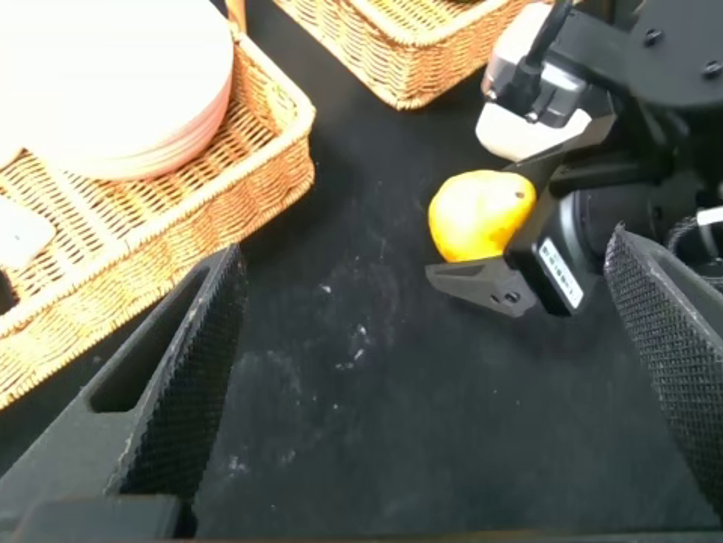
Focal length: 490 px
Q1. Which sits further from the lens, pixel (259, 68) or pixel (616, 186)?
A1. Probably pixel (259, 68).

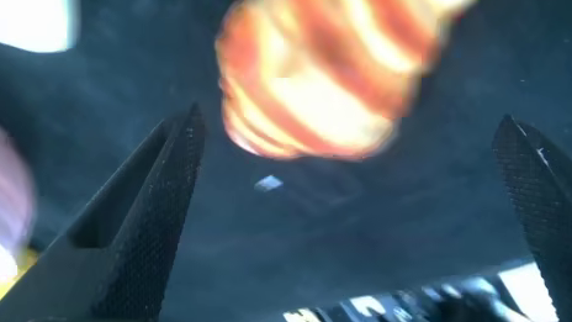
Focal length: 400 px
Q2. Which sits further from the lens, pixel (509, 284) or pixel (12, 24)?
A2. Probably pixel (509, 284).

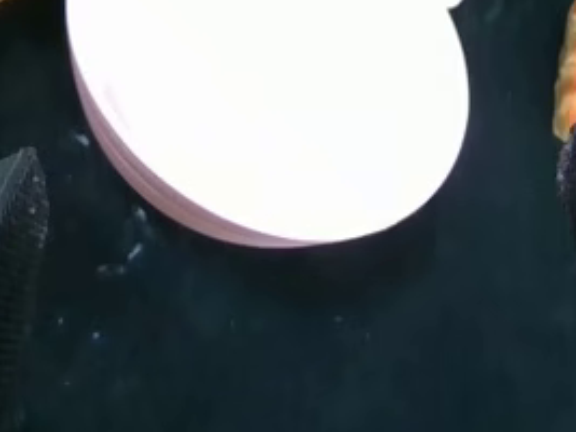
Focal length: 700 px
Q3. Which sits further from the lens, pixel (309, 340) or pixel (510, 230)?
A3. Probably pixel (510, 230).

